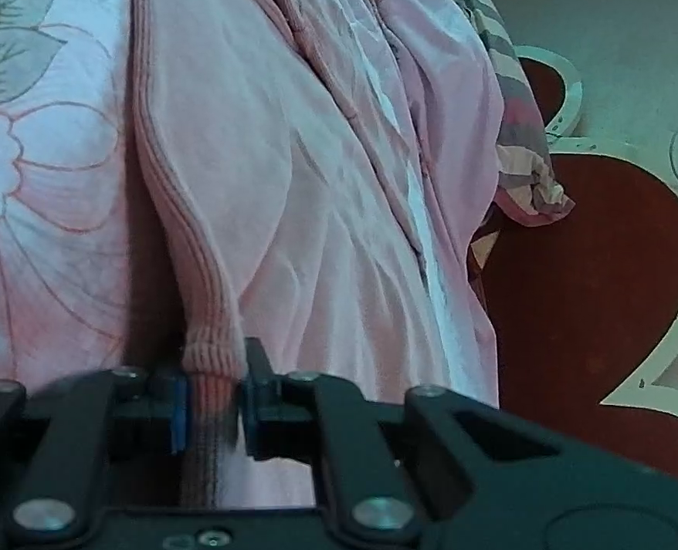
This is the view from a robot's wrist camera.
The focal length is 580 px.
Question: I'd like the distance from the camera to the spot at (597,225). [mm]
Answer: Roughly 1237 mm.

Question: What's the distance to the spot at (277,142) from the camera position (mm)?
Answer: It's about 241 mm away.

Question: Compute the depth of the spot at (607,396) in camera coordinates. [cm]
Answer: Depth: 107.8 cm.

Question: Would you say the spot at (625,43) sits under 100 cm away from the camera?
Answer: No.

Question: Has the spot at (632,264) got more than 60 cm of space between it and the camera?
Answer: Yes.

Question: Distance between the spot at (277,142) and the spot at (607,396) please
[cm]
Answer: approx 107.1 cm

